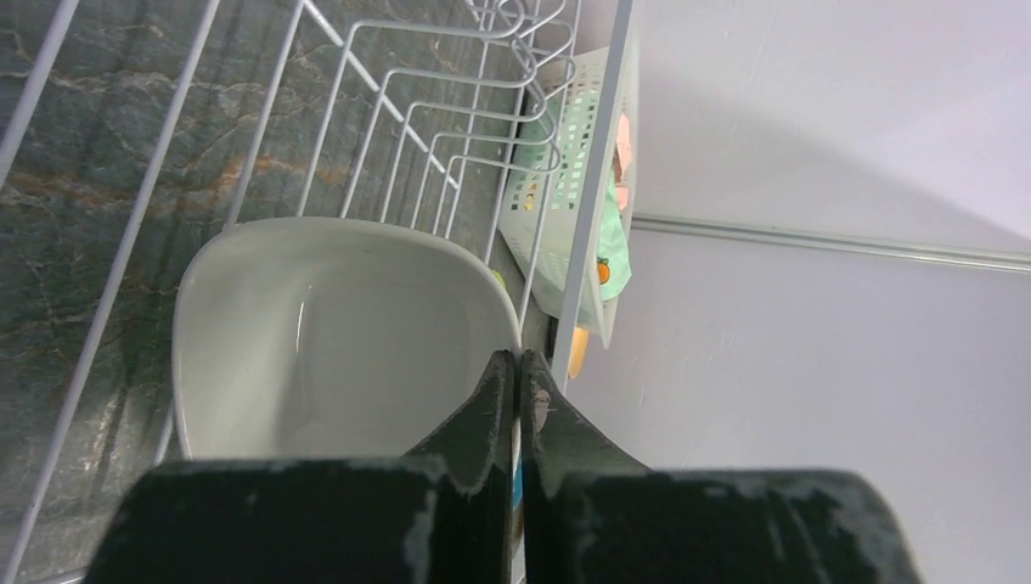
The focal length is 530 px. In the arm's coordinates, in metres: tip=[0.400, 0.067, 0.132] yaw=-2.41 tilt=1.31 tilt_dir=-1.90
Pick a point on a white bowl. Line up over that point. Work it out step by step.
White bowl: at (345, 316)
Going straight down, the gripper lands at: (269, 323)
Offset right in the image: about 0.012 m
Offset up in the image: about 0.000 m
Image right, in the arm's axes = (cos(yaw), sin(yaw)) = (cos(-2.41), sin(-2.41)) = (-0.744, -0.668)
Image up, in the arm's axes = (-sin(yaw), cos(yaw)) = (0.668, -0.744)
Move = offset right * image right + offset up * image up = 0.012 * (-0.744, -0.668) + 0.000 * (0.668, -0.744) = (-0.009, -0.008) m
Goal = tip + move = (0.400, 0.067) + (-0.009, -0.008) = (0.391, 0.059) m
Length of the move = sqrt((-0.009)^2 + (-0.008)^2) = 0.012 m
Already lined up (within 0.02 m)? 0.012 < 0.02, so yes
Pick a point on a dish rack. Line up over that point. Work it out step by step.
Dish rack: at (399, 122)
Going straight down, the gripper lands at: (269, 323)
Offset right in the image: about 0.167 m
Offset up in the image: about 0.049 m
Image right, in the arm's axes = (cos(yaw), sin(yaw)) = (cos(-2.41), sin(-2.41)) = (-0.744, -0.668)
Image up, in the arm's axes = (-sin(yaw), cos(yaw)) = (0.668, -0.744)
Move = offset right * image right + offset up * image up = 0.167 * (-0.744, -0.668) + 0.049 * (0.668, -0.744) = (-0.092, -0.148) m
Goal = tip + move = (0.400, 0.067) + (-0.092, -0.148) = (0.308, -0.081) m
Length of the move = sqrt((-0.092)^2 + (-0.148)^2) = 0.174 m
Already lined up (within 0.02 m)? 0.174 >= 0.02, so no
